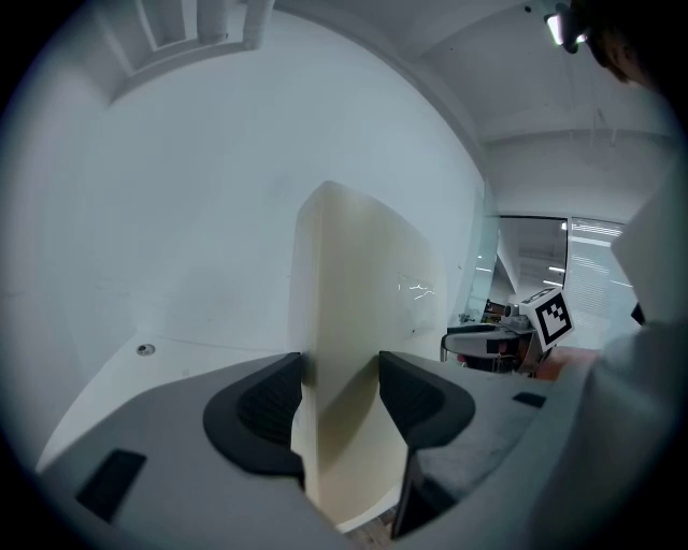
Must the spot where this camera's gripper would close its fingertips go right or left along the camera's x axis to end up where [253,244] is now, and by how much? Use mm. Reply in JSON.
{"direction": "left", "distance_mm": 317}

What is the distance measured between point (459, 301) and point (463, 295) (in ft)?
0.213

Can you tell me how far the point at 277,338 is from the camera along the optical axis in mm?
608

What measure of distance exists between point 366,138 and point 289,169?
1.339 feet

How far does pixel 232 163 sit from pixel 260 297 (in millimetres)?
476

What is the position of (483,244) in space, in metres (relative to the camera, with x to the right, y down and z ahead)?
(1.413, -0.311, 1.339)

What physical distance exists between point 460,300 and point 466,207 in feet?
2.754

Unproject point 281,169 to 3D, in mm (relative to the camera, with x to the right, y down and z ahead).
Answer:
(-223, -376, 495)

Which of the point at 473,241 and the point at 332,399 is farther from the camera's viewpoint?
the point at 473,241

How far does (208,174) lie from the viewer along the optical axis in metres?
0.384

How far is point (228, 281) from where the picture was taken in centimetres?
48.7

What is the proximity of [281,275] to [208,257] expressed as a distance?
0.854 ft

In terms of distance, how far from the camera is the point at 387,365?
0.290 feet

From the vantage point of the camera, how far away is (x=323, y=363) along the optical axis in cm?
9.2

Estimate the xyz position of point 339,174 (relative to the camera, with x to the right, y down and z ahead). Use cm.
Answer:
(-2.0, -41.1, 60.1)

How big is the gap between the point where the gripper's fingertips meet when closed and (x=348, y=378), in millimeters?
21

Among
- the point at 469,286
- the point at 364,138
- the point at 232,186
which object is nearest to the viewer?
the point at 232,186

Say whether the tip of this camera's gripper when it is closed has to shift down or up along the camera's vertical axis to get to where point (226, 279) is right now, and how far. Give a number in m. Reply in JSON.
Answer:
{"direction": "up", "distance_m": 0.037}

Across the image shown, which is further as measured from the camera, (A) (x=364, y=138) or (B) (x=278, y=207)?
(A) (x=364, y=138)

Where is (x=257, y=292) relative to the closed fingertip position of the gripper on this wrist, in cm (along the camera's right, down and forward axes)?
(-31.9, 1.1, 43.3)

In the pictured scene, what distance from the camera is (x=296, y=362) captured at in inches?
3.50

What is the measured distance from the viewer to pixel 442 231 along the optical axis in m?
1.021

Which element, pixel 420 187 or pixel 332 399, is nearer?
pixel 332 399

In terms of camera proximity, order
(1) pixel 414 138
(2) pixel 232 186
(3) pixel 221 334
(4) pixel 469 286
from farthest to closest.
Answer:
(4) pixel 469 286
(1) pixel 414 138
(3) pixel 221 334
(2) pixel 232 186

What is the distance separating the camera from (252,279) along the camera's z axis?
20.69 inches

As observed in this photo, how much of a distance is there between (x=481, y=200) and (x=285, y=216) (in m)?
1.965

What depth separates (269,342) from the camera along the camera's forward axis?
23.29 inches
